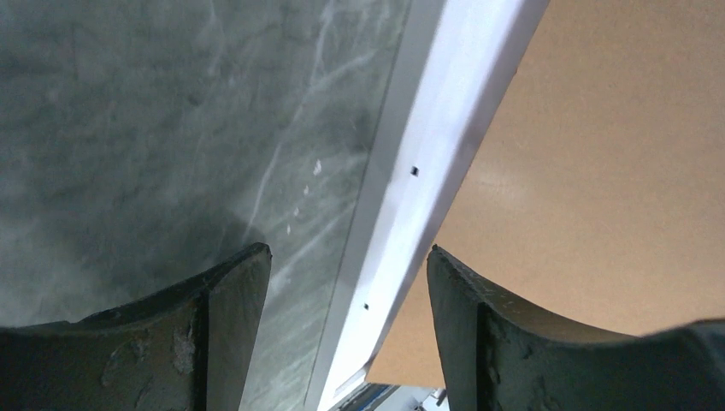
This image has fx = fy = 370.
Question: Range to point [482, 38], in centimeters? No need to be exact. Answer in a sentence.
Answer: Point [482, 38] has a depth from the camera of 16 centimeters.

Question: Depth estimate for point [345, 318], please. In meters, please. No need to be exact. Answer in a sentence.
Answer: In camera coordinates, point [345, 318] has a depth of 0.24 meters.

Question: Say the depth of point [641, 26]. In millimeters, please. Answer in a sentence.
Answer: In camera coordinates, point [641, 26] has a depth of 165 millimeters.

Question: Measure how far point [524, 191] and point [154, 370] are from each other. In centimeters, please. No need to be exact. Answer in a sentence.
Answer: In the real scene, point [524, 191] and point [154, 370] are separated by 20 centimeters, point to point.

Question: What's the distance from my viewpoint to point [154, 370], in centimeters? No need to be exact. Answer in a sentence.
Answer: Along the camera's viewing axis, point [154, 370] is 7 centimeters out.

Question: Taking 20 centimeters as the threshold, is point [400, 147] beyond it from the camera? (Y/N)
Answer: N.

